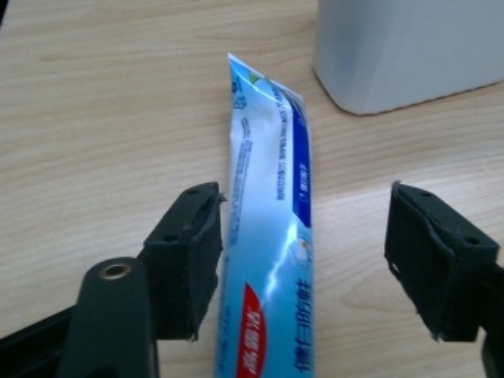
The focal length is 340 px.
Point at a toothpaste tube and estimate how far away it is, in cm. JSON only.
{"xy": [266, 318], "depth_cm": 12.7}
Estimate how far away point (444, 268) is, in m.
0.073
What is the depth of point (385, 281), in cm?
16.8
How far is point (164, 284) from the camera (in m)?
0.073
